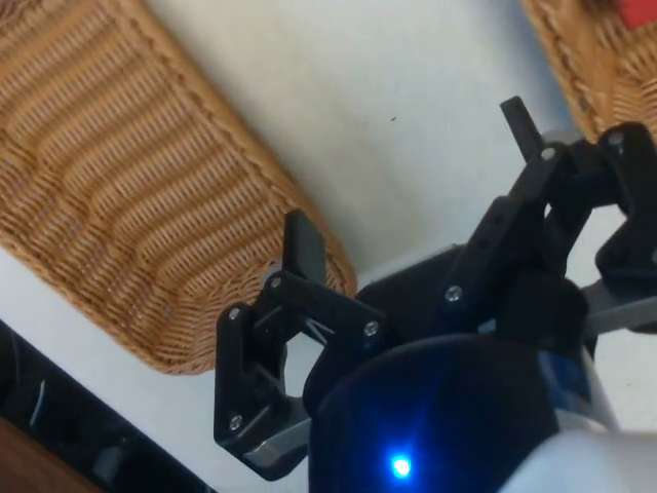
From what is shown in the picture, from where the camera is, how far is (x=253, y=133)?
0.42 metres

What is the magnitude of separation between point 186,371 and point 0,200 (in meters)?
0.18

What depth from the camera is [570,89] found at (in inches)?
12.51

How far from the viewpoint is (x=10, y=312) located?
1.852 feet

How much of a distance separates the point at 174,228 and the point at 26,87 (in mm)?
134

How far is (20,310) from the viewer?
0.56 meters

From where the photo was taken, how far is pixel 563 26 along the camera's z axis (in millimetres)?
300

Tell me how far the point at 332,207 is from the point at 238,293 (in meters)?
0.10

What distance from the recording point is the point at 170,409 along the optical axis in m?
0.63

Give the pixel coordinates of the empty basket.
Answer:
[232,155]

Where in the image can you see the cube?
(636,9)

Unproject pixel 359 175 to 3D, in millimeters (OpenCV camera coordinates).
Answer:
(21, -58, 436)

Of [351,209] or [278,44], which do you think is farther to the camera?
[351,209]

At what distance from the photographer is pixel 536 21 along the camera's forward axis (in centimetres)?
29.6

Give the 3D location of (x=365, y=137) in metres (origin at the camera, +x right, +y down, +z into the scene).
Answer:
(0.024, -0.080, 0.417)

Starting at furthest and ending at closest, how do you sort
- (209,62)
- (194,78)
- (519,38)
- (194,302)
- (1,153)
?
(194,302) > (1,153) > (209,62) > (519,38) > (194,78)

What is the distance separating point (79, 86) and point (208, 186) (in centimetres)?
10.3

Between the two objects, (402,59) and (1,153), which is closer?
(402,59)

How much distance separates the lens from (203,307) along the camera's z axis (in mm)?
511
